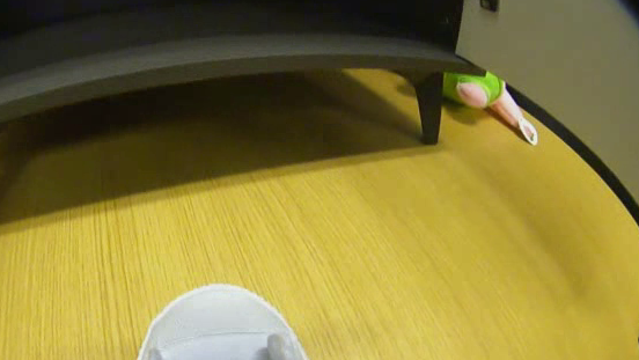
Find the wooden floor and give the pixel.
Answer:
(452, 291)

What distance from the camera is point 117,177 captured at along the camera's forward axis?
28.3cm

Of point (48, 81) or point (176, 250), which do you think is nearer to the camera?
point (48, 81)

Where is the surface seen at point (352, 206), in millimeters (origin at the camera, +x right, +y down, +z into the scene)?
(27, 23, 299)

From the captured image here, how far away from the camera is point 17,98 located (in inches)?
6.50

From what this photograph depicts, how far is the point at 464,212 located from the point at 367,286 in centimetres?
14.3

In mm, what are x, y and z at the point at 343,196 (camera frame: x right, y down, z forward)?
(20, 14, 307)

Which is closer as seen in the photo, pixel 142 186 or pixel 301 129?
pixel 142 186

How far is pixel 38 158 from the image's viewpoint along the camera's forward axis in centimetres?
28.9

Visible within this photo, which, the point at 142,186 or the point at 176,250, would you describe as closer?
the point at 176,250

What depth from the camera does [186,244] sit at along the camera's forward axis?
24.0 centimetres

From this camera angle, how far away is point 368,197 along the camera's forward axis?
31.3 cm

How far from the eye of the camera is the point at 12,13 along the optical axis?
11.38 inches

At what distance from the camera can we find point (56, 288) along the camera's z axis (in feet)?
0.612

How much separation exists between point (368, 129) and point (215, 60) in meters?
0.220

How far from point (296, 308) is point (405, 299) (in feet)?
0.255

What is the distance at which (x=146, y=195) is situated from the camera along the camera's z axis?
0.271 m

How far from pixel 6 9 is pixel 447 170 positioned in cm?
52.8

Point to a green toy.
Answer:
(482, 92)
